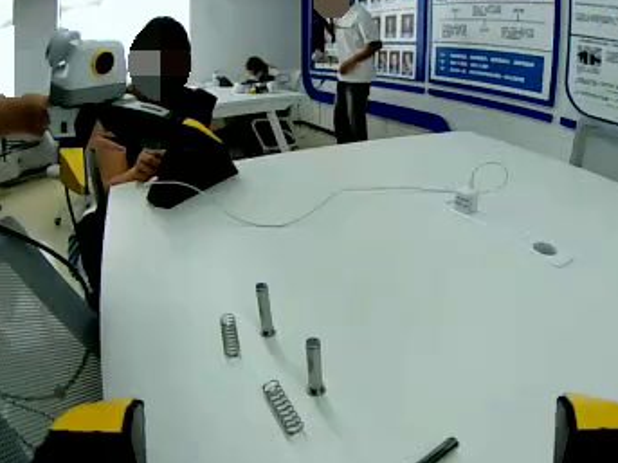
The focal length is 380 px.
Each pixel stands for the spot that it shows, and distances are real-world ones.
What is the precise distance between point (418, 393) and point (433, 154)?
31.91 inches

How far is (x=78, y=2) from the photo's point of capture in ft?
10.696

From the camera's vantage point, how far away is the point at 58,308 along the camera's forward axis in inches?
14.17

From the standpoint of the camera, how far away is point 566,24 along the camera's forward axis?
5.326 ft

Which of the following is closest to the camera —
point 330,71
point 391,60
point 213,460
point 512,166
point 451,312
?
point 213,460

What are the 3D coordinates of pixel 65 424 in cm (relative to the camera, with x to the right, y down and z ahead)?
(-6.6, 5.0, 7.6)

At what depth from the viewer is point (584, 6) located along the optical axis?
1461 mm

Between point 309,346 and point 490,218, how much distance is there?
0.464m

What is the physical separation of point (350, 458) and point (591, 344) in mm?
283

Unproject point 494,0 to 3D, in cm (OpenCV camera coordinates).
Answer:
(123.5, -159.7, 202.9)

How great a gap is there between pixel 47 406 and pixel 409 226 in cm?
54.7

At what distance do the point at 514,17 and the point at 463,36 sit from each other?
49.2 cm

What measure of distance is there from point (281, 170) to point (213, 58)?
4.088m

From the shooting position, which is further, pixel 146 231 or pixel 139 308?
pixel 146 231

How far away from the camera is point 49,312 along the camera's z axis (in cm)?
34.4

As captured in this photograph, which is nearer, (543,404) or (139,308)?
(543,404)

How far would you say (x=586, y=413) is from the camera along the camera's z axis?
0.258 ft

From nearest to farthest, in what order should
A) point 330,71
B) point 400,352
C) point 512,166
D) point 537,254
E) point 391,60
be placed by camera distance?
1. point 400,352
2. point 537,254
3. point 512,166
4. point 391,60
5. point 330,71

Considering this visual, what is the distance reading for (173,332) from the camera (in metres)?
0.380

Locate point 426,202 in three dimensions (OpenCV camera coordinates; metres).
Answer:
(0.215, -0.053, 0.674)

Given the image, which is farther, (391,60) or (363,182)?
(391,60)

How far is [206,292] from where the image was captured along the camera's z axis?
0.445m

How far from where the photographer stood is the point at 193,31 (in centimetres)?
402.4
